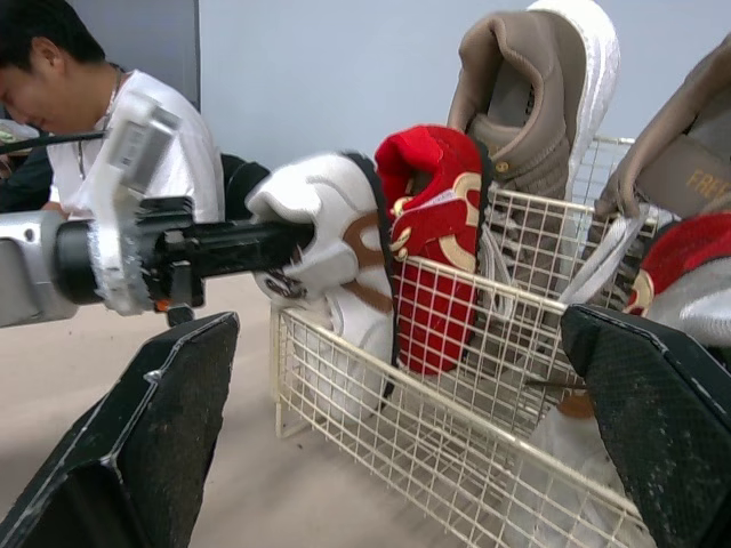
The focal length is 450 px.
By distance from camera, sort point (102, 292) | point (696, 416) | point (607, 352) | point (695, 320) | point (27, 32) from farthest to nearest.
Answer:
point (27, 32) > point (102, 292) > point (695, 320) > point (607, 352) > point (696, 416)

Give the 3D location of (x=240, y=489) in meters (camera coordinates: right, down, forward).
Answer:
(-0.076, 0.131, 0.276)

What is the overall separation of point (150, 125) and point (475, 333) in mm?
216

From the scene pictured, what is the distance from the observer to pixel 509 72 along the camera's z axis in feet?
0.960

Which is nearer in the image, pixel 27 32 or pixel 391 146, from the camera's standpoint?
pixel 391 146

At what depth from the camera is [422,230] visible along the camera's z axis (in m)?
0.260

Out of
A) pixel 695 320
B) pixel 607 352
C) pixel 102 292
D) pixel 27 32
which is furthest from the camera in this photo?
pixel 27 32

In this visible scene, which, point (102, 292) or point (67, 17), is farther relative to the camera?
point (67, 17)

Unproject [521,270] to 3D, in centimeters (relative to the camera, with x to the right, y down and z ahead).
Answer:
(11.2, -0.6, 31.5)

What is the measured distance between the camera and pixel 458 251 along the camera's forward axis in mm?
272

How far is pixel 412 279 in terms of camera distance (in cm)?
27.6

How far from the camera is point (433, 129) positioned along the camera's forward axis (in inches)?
10.47

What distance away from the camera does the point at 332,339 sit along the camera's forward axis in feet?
0.843

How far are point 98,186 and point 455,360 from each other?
220mm

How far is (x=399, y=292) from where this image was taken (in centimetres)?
28.1

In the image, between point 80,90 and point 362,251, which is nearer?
point 362,251

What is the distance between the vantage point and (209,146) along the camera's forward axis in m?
0.884

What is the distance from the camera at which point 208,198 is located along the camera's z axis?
2.869 ft

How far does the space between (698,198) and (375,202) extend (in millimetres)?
171

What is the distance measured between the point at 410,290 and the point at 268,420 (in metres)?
0.151

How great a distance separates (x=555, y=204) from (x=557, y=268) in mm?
44

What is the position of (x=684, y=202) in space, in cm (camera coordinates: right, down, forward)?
(17.0, -4.0, 23.0)

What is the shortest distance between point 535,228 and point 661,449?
25.3cm
